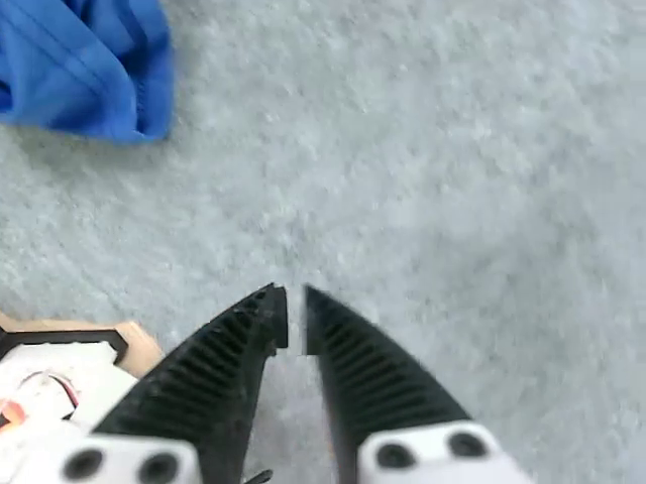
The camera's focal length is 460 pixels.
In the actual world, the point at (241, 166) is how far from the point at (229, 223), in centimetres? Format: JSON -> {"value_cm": 3.0}
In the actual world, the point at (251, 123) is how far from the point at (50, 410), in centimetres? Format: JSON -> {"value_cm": 18.8}
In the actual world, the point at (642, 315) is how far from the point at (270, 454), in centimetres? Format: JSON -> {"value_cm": 24.3}
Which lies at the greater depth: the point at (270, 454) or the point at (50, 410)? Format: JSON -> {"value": "point at (270, 454)"}
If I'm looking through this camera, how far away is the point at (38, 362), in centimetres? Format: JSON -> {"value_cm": 24.5}
